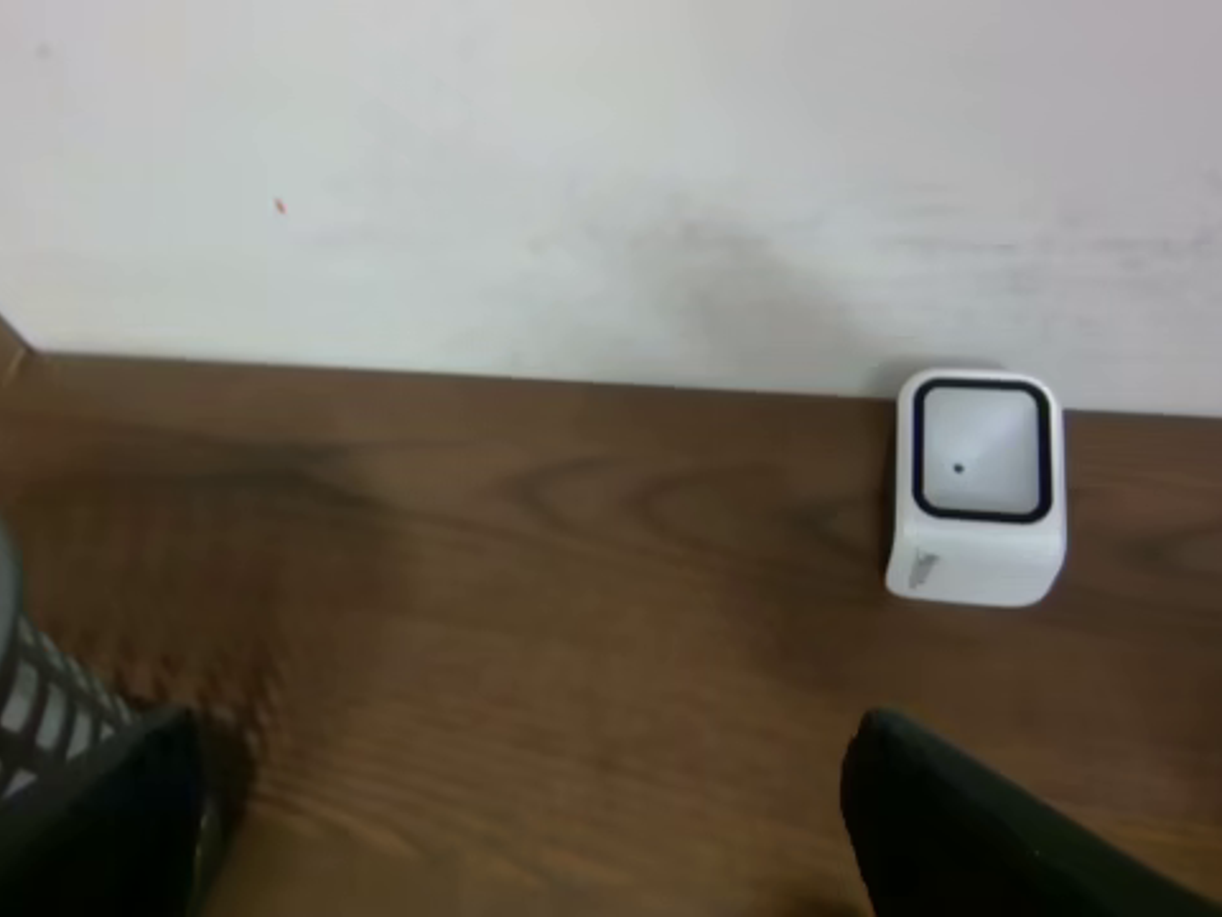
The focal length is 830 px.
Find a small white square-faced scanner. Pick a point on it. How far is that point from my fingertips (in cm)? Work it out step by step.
Where the fingertips would meet: at (509, 751), depth ≈ 9.5 cm
Small white square-faced scanner: at (978, 533), depth ≈ 45.8 cm
Forward = object depth − fingertip depth = 45.8 − 9.5 = 36.3 cm
Right of the fingertips ≈ 25.8 cm
Down from the fingertips ≈ 0.8 cm
Total distance = √(forward² + right² + down²) = √(36.3² + 25.8² + 0.8²) = 44.5 cm
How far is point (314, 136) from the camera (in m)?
0.512
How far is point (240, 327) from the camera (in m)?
0.695
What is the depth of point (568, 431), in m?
0.632
